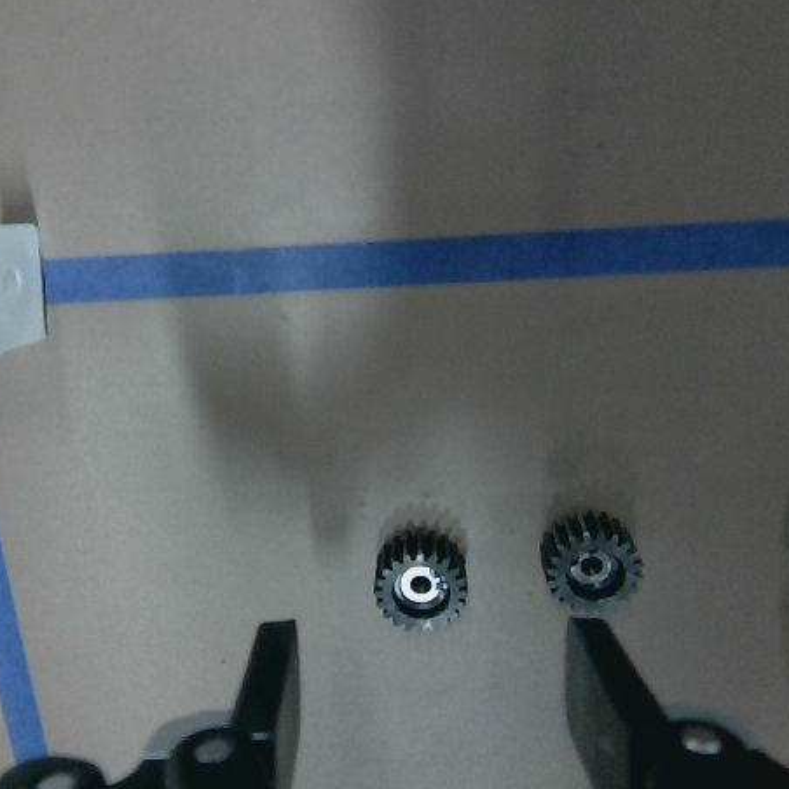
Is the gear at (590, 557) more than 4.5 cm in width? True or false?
false
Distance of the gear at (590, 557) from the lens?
20.0 cm
